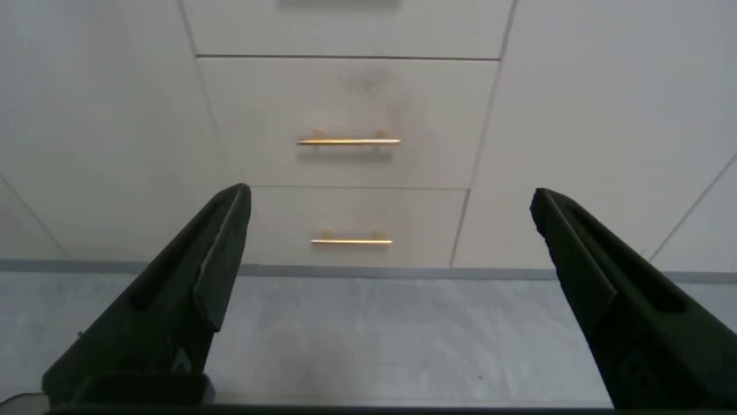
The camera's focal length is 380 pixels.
Is the point at [96, 219] more remote from the camera than the point at [389, 110]? Return JSON. Answer: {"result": true}
camera to the point at [684, 112] distance pls
In meters, please. Return JSON. Answer: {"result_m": 0.582}
What's the distance to the point at [568, 180] from the camera position, in meters? Return JSON. Answer: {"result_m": 0.684}
Who's closer to the camera, the point at [215, 163] or the point at [372, 281]? Return JSON. Answer: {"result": "point at [215, 163]"}
What's the camera's distance to the point at [157, 44], in meters? Return JSON. Answer: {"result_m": 0.492}
Report the point-to-point distance between the point at [684, 112] and the point at [372, 281]. In meters, please. Return JSON. Answer: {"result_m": 0.653}
